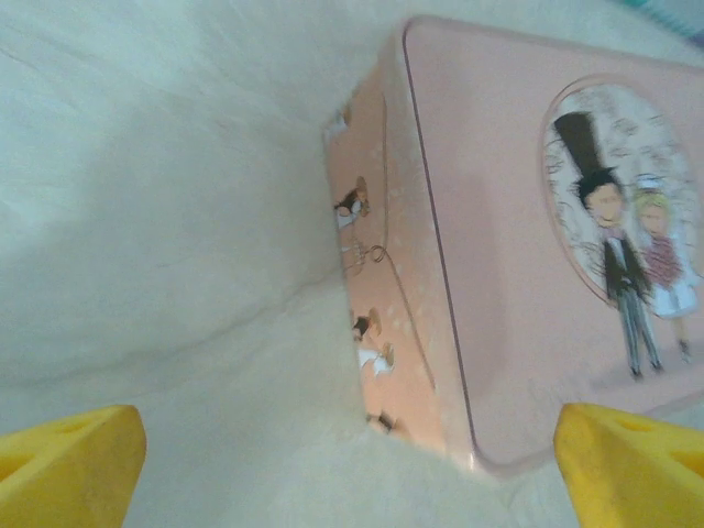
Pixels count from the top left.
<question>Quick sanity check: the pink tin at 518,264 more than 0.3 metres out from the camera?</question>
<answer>no</answer>
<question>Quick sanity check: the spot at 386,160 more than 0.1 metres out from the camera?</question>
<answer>yes</answer>
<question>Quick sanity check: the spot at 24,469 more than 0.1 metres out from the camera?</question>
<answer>no</answer>
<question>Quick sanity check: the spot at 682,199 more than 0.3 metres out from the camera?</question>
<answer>no</answer>
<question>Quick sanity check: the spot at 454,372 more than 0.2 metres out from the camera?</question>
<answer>no</answer>
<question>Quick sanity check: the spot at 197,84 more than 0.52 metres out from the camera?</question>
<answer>no</answer>
